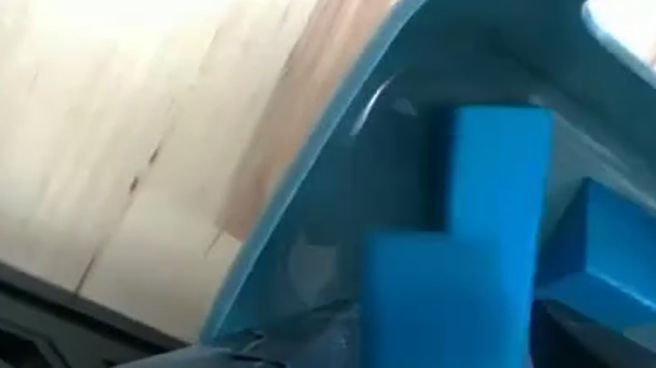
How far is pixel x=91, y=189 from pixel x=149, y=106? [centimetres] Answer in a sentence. The direct distance between pixel x=91, y=189 and pixel x=149, y=106 works out to 2.4 cm.
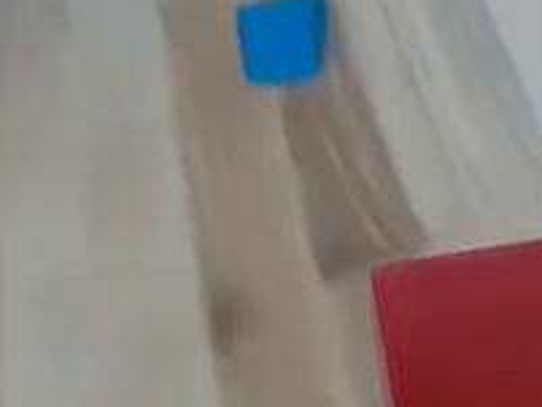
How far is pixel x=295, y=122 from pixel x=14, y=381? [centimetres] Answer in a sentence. The direct distance between pixel x=295, y=122 and pixel x=14, y=381 works out to 14.2 cm.
